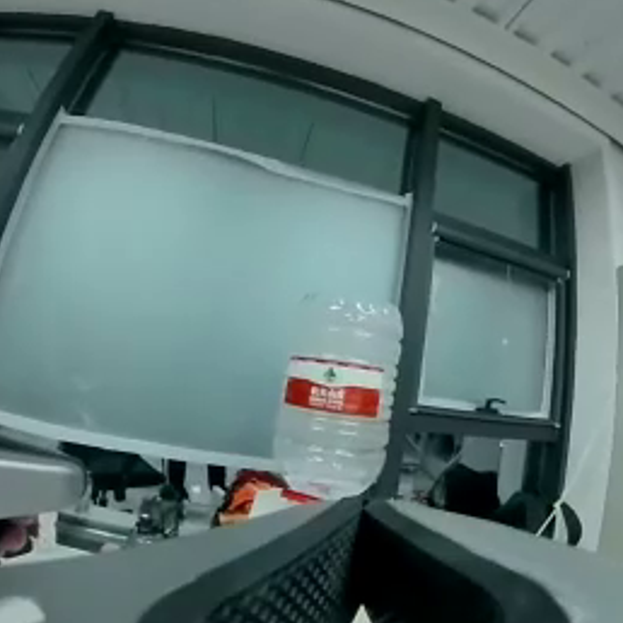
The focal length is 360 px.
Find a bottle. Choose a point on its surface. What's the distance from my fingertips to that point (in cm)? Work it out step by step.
Where the fingertips would meet: at (343, 498), depth ≈ 10.7 cm
Bottle: at (341, 380), depth ≈ 67.0 cm
Forward = object depth - fingertip depth = 67.0 - 10.7 = 56.3 cm
Right of the fingertips ≈ -3.9 cm
Down from the fingertips ≈ 4.7 cm
Total distance = √(forward² + right² + down²) = √(56.3² + (-3.9)² + 4.7²) = 56.6 cm
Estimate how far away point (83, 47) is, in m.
1.092
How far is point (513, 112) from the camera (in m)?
1.594
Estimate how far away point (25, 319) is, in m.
1.021
